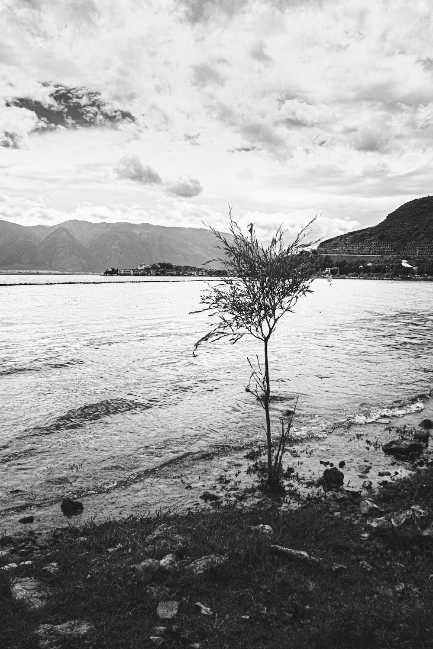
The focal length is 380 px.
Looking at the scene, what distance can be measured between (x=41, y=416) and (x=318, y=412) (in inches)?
544

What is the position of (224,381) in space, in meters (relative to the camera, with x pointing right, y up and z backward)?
(0.58, -3.93, -25.92)

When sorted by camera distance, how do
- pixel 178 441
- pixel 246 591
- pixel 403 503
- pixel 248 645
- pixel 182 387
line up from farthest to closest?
pixel 182 387
pixel 178 441
pixel 403 503
pixel 246 591
pixel 248 645

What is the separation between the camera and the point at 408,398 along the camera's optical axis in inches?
827

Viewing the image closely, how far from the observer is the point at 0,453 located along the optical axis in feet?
46.3

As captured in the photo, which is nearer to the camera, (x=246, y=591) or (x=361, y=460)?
(x=246, y=591)

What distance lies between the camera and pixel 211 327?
198ft

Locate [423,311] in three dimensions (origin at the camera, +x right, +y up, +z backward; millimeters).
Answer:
(44026, 2720, -79938)

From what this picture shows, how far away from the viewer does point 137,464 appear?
1341 cm

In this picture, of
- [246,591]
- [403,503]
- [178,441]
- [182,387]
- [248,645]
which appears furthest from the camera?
[182,387]

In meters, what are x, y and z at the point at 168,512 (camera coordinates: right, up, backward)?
(-1.26, -4.96, -9.91)

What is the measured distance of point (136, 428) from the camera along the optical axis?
17.0 metres

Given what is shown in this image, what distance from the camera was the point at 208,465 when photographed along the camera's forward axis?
13.2 m

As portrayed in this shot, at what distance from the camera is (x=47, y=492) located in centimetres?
1144

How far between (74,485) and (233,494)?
5.12 m

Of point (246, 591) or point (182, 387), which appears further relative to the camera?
point (182, 387)

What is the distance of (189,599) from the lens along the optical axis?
6414 millimetres

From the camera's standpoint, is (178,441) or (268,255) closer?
(268,255)

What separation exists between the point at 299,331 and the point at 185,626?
4986cm

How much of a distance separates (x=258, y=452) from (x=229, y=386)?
418 inches

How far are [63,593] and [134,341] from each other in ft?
123

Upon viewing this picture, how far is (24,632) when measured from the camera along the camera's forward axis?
225 inches

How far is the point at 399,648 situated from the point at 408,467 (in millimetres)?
8183
